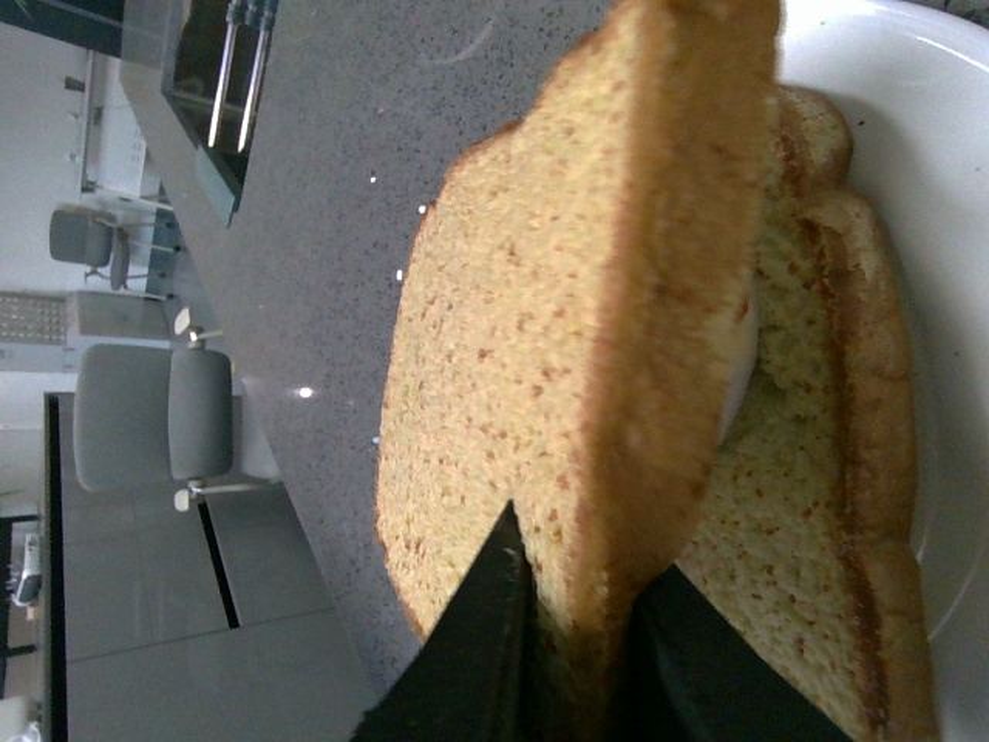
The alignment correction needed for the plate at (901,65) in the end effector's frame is 7.5 cm to the right and 6.3 cm up.
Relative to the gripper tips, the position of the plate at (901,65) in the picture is higher.
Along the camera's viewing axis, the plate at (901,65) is 12.4 cm out.
